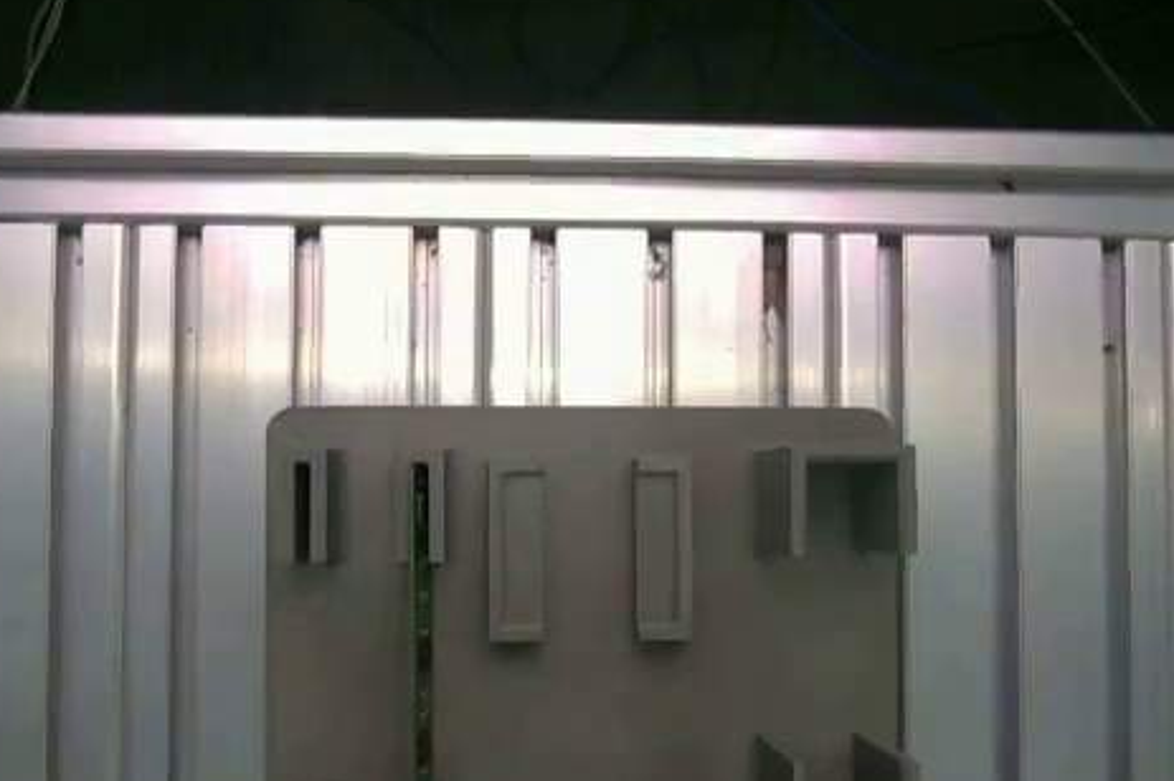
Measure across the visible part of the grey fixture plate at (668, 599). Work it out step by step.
Physical span ≈ 20.6 cm
Edges: (270, 708), (898, 708)
Span in the image = 898 − 270 = 628 px
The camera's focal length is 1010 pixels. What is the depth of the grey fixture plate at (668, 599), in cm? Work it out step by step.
Distance from the camera = focal length × physical span ÷ span in the image = 1010 × 20.6 ÷ 628 = 33.1 cm
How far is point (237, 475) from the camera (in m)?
0.34
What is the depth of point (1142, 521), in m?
0.34
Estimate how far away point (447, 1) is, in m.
1.17
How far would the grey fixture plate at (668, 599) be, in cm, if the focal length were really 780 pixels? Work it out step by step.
Distance from the camera = focal length × physical span ÷ span in the image = 780 × 20.6 ÷ 628 = 25.6 cm
